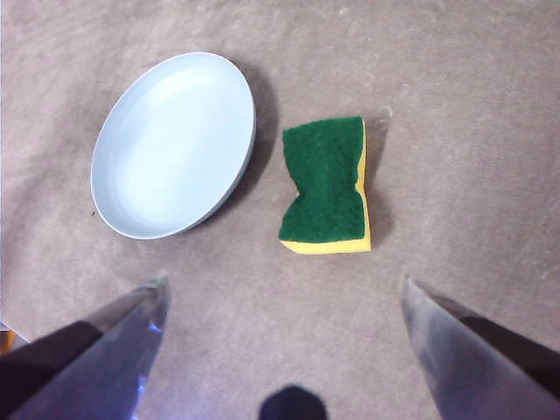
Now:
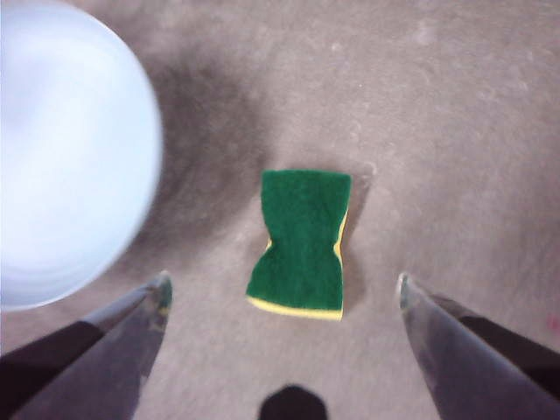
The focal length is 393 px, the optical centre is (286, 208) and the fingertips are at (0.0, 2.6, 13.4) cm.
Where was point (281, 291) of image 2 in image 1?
[307, 230]
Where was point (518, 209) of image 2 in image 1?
[541, 117]
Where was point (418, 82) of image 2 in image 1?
[425, 22]
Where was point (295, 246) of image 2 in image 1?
[316, 188]
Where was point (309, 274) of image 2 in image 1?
[330, 209]
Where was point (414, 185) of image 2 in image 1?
[431, 118]
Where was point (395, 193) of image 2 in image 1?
[412, 129]
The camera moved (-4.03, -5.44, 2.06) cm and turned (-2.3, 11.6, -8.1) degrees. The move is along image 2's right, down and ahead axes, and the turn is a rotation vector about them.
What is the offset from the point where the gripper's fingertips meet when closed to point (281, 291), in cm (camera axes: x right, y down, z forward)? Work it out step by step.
Match in image 1: (307, 230)
Lens distortion: small
Without the rotation = (307, 230) rotated by (2.3, -11.6, 8.1) degrees = (225, 211)
Disparity in y = 211 - 291 = -80 px
Pixels from centre = 211 - 208 = 3 px
Depth = (focal length · move down - pixels from centre · move ahead) / disparity = (393 · (-5.44) - 3 · 2.06) / (-80) = (-2137.92 - 6.18) / (-80) = -2144.1 / (-80) = 26.8 cm
Right of the camera = (x - centre x) · depth / focal length = (281 - 286) · 26.8 / 393 = -0.3 cm
Down from the camera = (y - centre y) · depth / focal length = (291 - 208) · 26.8 / 393 = 5.7 cm
From the fingertips = (right, down, depth) - fingertips = (-0.3, 5.7, 26.8) - (0.0, 2.6, 13.4) = (-0.3, 3.1, 13.4) cm
Between the fingers? no
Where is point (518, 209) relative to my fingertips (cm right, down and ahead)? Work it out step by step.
Match in image 1: (541, 117)
Lens distortion: small
Without the rotation = (541, 117) rotated by (2.3, -11.6, 8.1) degrees = (451, 139)
Disparity in y = 139 - 209 = -70 px
Pixels from centre = 139 - 208 = -69 px
Depth = (focal length · move down - pixels from centre · move ahead) / disparity = (393 · (-5.44) - (-69) · 2.06) / (-70) = (-2137.92 - (-142.14)) / (-70) = -1995.78 / (-70) = 28.5 cm
Right of the camera ≈ 16.6 cm
Down from the camera ≈ 0.0 cm
From the fingertips = (right, down, depth) - fingertips = (16.6, 0.0, 28.5) - (0.0, 2.6, 13.4) = (16.6, -2.6, 15.1) cm
Between the fingers? no
